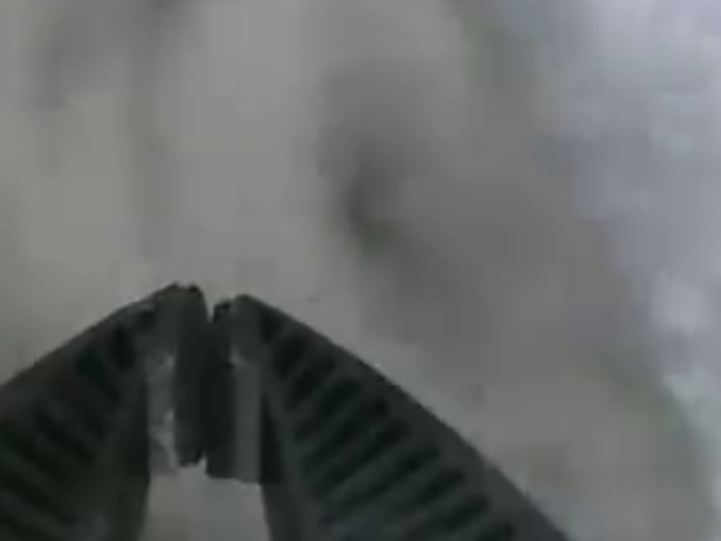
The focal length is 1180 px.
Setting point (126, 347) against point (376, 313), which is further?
point (376, 313)

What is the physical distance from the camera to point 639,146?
7.16 inches

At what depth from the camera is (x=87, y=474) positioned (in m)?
0.102

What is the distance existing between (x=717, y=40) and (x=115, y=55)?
8.7 centimetres

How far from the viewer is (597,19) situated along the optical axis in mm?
170

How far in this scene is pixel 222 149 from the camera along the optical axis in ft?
0.575

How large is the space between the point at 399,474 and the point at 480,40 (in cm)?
8.3

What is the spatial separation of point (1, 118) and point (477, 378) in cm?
8.8

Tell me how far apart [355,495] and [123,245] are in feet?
0.293

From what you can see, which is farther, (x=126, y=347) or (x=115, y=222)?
(x=115, y=222)

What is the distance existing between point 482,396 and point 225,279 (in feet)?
0.161

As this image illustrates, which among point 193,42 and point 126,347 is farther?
point 193,42

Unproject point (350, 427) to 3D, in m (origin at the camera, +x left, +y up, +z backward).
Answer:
(0.001, -0.014, -0.111)

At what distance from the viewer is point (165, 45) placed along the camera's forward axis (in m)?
0.166

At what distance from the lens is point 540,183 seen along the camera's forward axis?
0.602 feet

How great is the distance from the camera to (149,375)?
0.387 ft

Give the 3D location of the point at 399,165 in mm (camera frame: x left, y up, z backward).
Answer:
(-6, 16, -180)

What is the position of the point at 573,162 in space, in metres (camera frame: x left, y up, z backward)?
(-0.032, 0.017, -0.182)

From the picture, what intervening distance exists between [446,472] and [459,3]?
8.3cm

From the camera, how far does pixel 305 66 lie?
170 millimetres

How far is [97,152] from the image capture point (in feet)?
0.569
